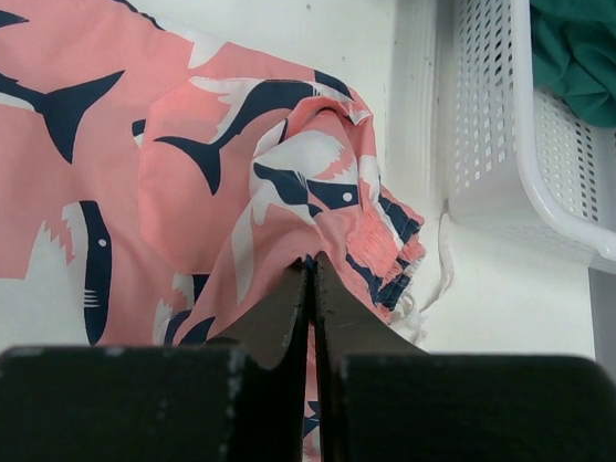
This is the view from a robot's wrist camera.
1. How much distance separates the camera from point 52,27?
243 millimeters
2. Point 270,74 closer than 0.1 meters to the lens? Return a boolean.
False
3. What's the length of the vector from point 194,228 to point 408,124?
200 millimeters
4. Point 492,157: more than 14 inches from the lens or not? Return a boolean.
False
